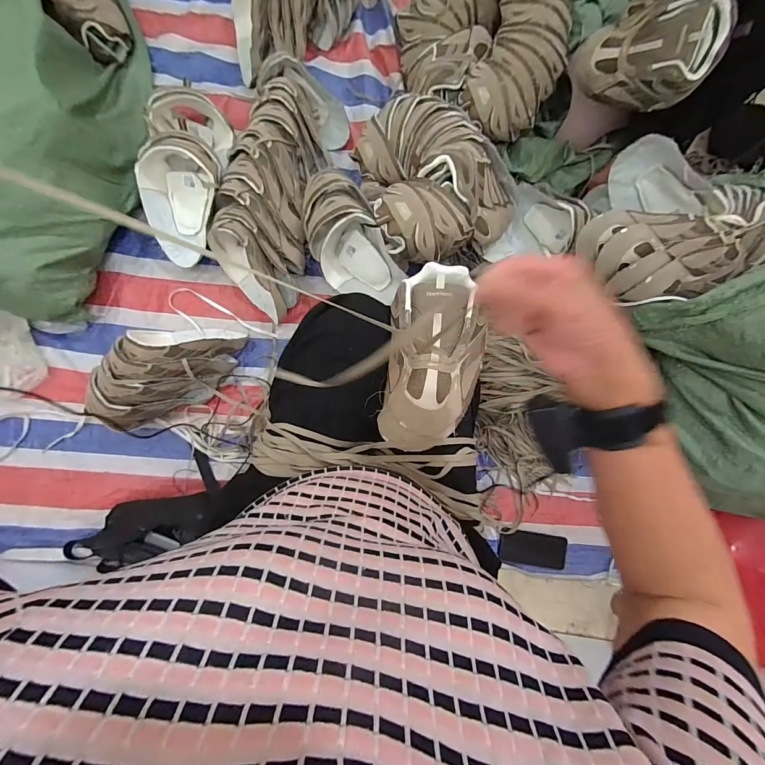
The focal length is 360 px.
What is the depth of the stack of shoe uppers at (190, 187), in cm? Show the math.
Opposite edges: (207, 97), (165, 254)
Actual size: about 35.6 cm
Apparent size = sqrt((207 - 165)^2 + (254 - 97)^2) = 163 px
Depth = focal length * actual size / apparent size = 360 * 35.6 / 163 = 78.6 cm
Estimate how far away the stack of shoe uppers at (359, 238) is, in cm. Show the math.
Opposite edges: (318, 172), (387, 305)
Actual size: about 32.1 cm
Apparent size = sqrt((387 - 318)^2 + (305 - 172)^2) = 150 px
Depth = focal length * actual size / apparent size = 360 * 32.1 / 150 = 77.0 cm
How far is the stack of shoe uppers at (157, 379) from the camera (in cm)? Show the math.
Opposite edges: (89, 377), (231, 375)
Actual size: about 30.4 cm
Apparent size = sqrt((231 - 89)^2 + (377 - 375)^2) = 142 px
Depth = focal length * actual size / apparent size = 360 * 30.4 / 142 = 77.1 cm
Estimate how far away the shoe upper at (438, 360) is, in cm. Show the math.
Opposite edges: (444, 265), (421, 451)
Actual size: about 24.6 cm
Apparent size = sqrt((444 - 421)^2 + (451 - 265)^2) = 187 px
Depth = focal length * actual size / apparent size = 360 * 24.6 / 187 = 47.4 cm
